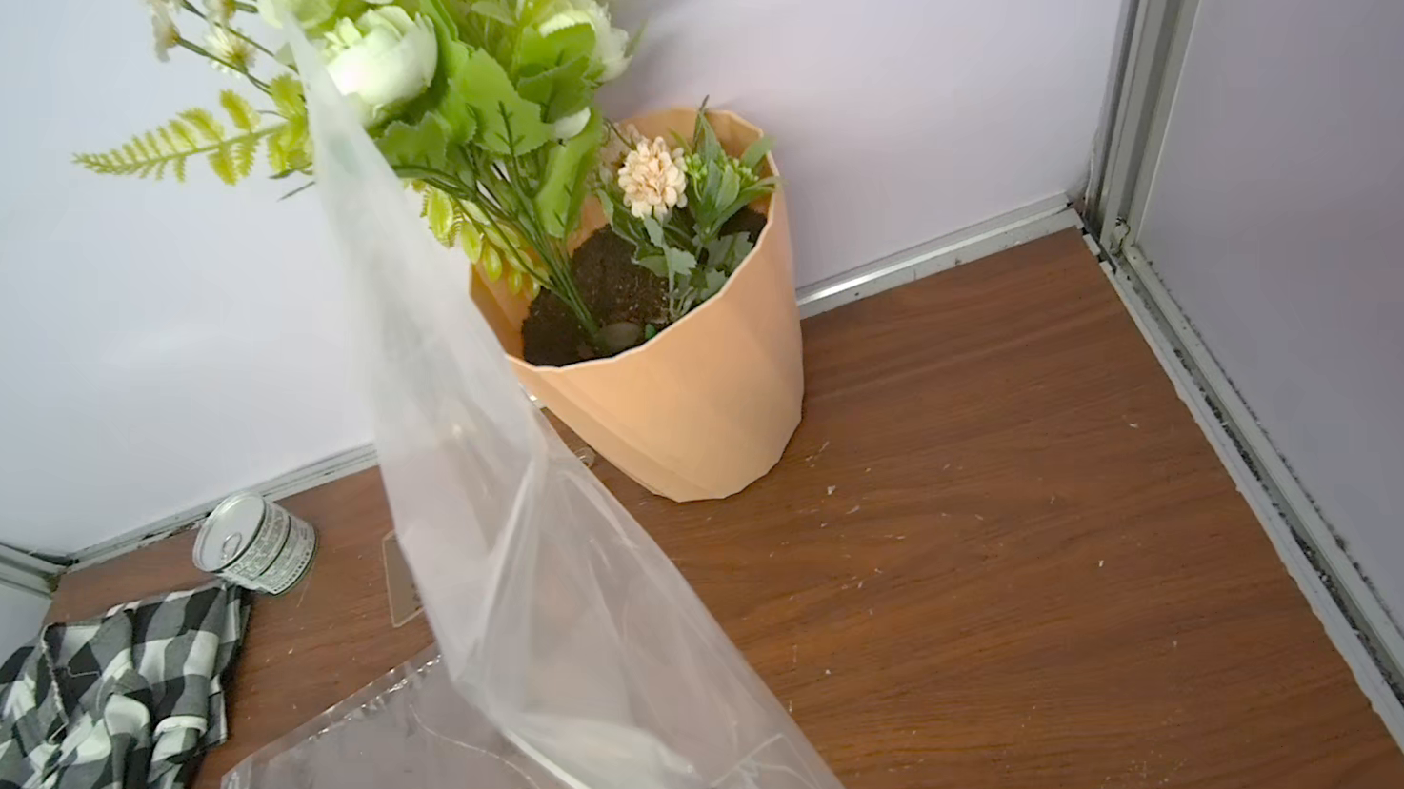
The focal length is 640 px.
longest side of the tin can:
10.5 cm
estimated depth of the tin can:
58.6 cm
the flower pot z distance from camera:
39.5 cm
